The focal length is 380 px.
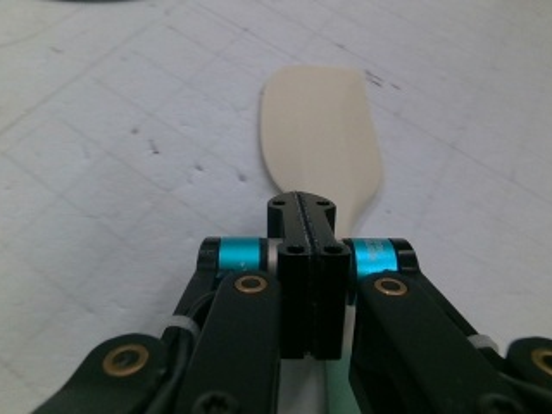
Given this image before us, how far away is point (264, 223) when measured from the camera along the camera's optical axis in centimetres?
11.1

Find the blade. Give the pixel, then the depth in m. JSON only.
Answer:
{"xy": [323, 130], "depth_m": 0.138}

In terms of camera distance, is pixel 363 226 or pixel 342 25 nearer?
pixel 363 226

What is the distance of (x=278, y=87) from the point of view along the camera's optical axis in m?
0.144

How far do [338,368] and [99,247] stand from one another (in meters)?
0.072

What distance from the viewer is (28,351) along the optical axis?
8.9cm

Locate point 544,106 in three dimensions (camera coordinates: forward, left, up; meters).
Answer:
(0.166, -0.116, 0.044)

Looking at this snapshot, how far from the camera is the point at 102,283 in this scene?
0.100m

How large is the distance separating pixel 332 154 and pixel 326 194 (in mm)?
27

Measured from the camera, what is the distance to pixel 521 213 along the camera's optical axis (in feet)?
0.446

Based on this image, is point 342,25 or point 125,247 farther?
point 342,25

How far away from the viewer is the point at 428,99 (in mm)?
155

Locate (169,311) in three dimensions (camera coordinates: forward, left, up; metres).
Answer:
(0.099, 0.029, -0.028)

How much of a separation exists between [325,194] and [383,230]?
0.021 meters

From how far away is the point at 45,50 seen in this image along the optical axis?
13.4 cm

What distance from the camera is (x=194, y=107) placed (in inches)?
5.23

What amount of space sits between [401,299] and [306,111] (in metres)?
0.092

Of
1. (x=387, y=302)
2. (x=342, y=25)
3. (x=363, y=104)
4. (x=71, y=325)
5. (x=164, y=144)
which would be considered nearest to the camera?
(x=387, y=302)
